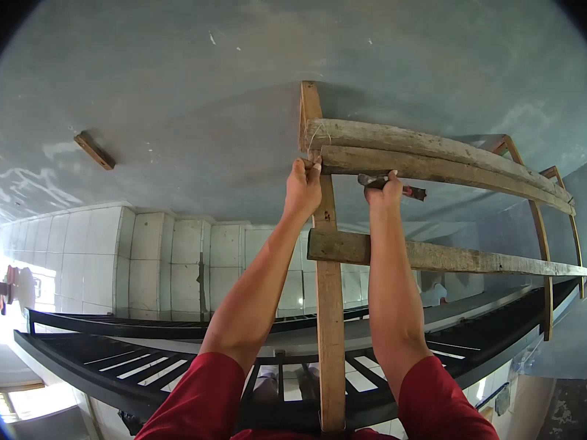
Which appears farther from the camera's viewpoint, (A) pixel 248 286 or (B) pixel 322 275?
(B) pixel 322 275

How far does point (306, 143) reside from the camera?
19.97 inches

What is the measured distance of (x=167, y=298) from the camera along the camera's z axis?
4.996 feet

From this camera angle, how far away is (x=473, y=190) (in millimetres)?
1449

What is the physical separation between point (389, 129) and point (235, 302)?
529 millimetres

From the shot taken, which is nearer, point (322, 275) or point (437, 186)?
point (322, 275)

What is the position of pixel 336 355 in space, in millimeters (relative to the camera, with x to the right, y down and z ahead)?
(83, 257, 372)

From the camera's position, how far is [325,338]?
38.9 centimetres

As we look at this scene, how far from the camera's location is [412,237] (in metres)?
2.707

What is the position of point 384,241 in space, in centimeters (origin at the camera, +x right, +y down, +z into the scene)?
(16.3, 3.7, 38.1)

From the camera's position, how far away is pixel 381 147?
0.505 m

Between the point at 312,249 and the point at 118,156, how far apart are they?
1074mm

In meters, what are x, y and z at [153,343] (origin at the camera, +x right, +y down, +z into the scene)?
(-0.691, 0.591, 0.829)

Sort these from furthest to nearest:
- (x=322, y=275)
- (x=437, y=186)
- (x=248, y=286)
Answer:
(x=437, y=186) > (x=322, y=275) > (x=248, y=286)

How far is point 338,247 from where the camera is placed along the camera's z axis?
415 mm

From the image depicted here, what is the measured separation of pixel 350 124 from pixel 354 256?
321 mm

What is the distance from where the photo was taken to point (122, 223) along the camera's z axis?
1389 mm

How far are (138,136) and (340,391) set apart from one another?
115.4 cm

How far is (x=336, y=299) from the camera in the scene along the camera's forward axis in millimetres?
415

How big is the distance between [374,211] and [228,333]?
13.24 inches

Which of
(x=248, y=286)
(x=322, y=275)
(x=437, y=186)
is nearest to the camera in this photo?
(x=248, y=286)

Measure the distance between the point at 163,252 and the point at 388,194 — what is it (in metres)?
1.710
